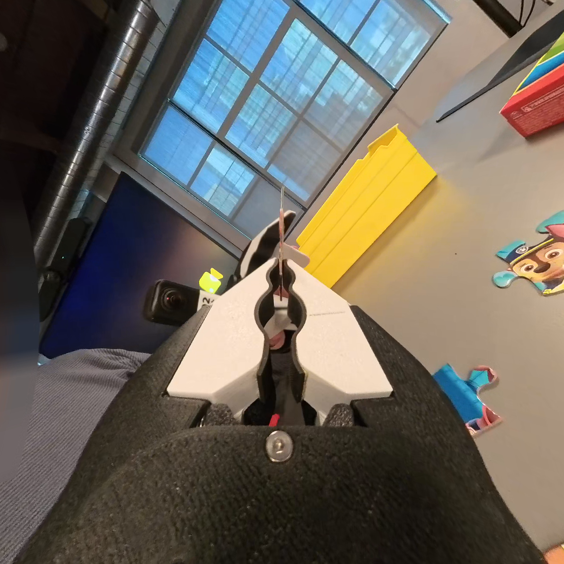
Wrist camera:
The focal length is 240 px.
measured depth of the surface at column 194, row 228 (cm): 156
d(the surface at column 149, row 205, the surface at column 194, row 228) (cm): 32
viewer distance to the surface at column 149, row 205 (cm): 153
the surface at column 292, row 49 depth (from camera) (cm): 254
